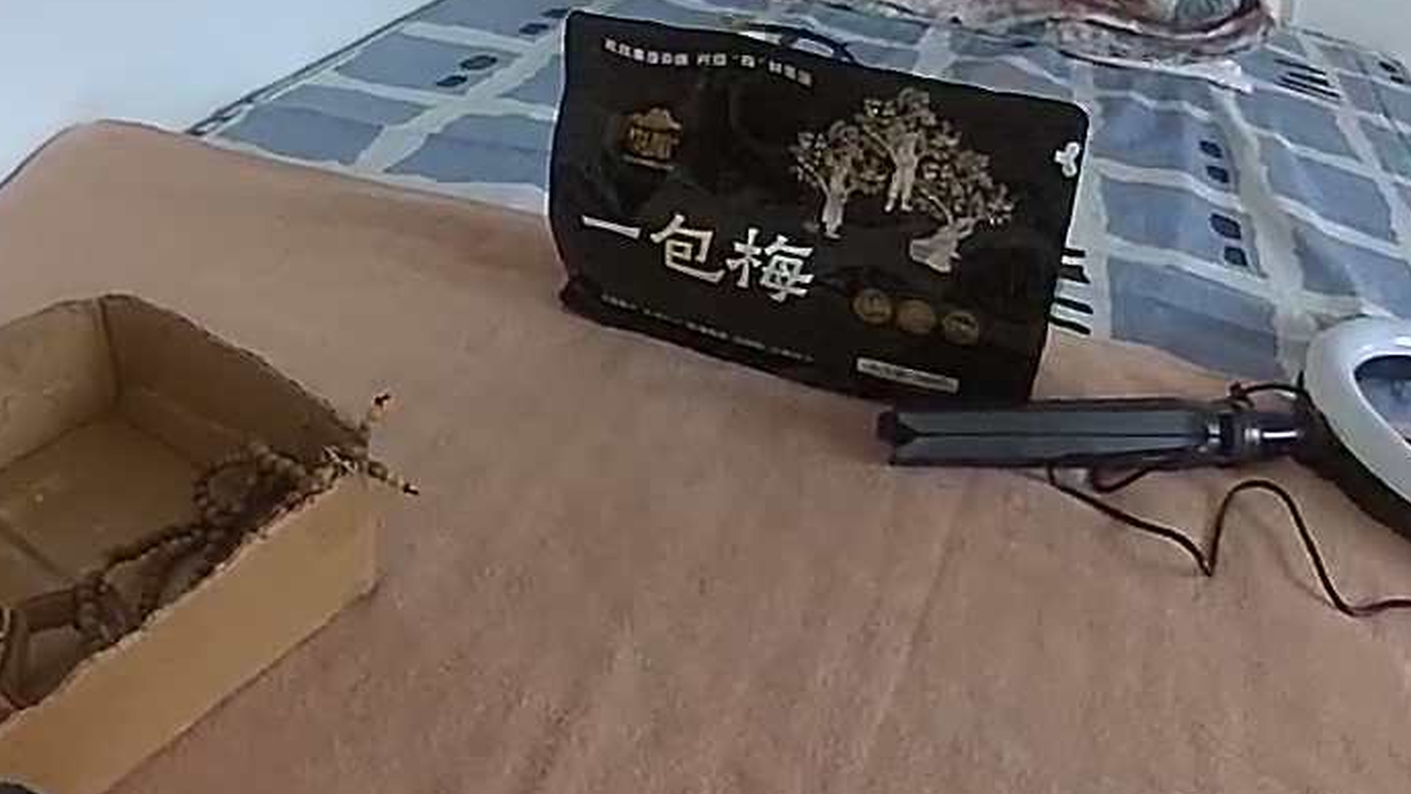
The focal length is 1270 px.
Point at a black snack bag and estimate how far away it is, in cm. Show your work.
Pixel: (755, 200)
Edges: (553, 160), (1059, 266)
Apparent span = sqrt((1059 - 553)^2 + (266 - 160)^2) = 517 px
Physical span: about 23.6 cm
Distance from the camera = focal length * physical span / apparent span = 1270 * 23.6 / 517 = 58.0 cm
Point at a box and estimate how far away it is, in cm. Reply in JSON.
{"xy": [50, 440], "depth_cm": 50.0}
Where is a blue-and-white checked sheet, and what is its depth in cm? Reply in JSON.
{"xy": [1291, 191], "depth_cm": 88.2}
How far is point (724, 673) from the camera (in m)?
0.430
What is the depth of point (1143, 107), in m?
1.006
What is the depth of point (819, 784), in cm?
38.9
